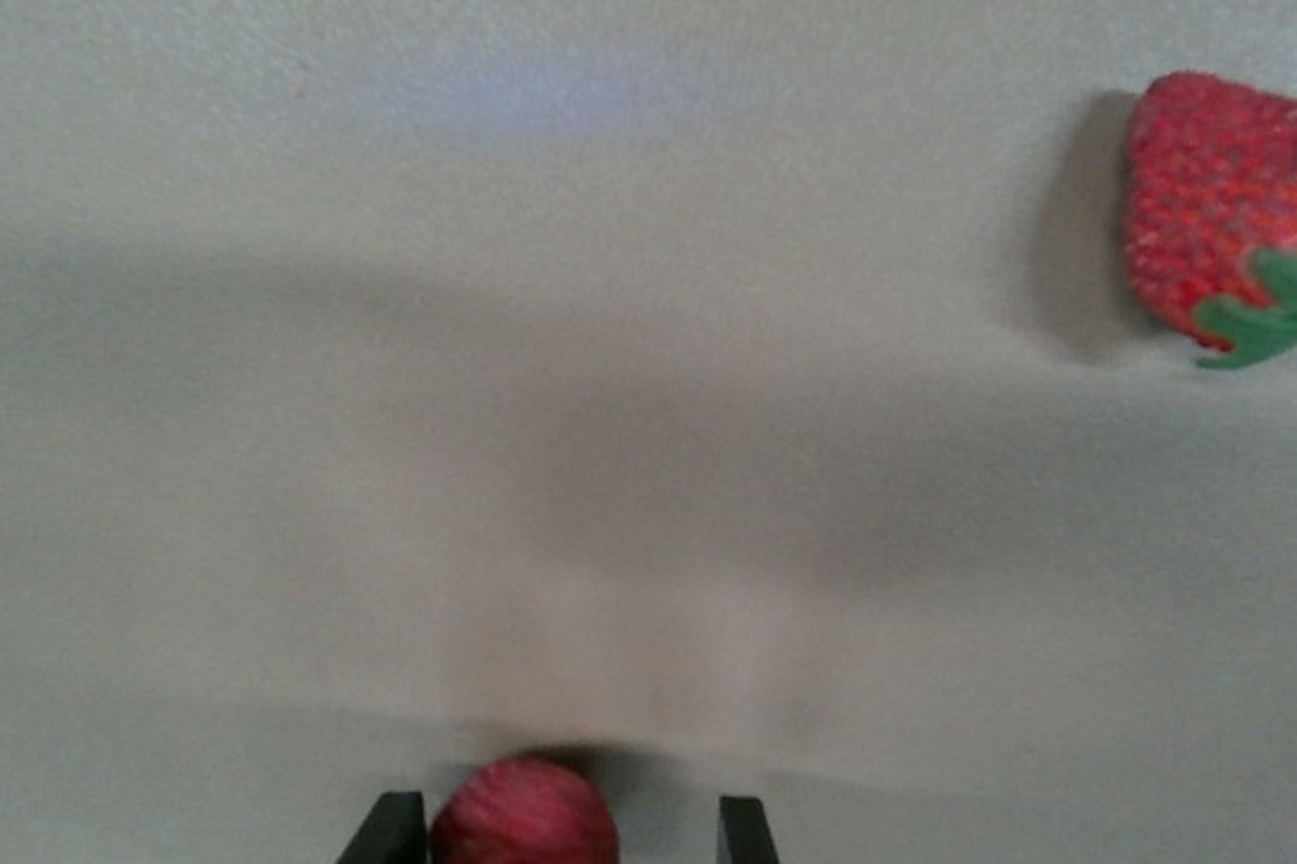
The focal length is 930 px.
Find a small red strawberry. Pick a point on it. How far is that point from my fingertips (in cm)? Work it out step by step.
Where the fingertips would meet: pixel (576, 845), depth ≈ 16.4 cm
Small red strawberry: pixel (1262, 195), depth ≈ 10.9 cm
Ahead = object depth − fingertip depth = 10.9 − 16.4 = -5.5 cm
Right of the fingertips ≈ 8.5 cm
Down from the fingertips ≈ -9.7 cm
Straight-line distance = √(ahead² + right² + down²) = √((-5.5)² + 8.5² + (-9.7)²) = 14.0 cm
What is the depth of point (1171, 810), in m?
0.165
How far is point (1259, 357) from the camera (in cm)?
12.0
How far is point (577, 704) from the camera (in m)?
0.162
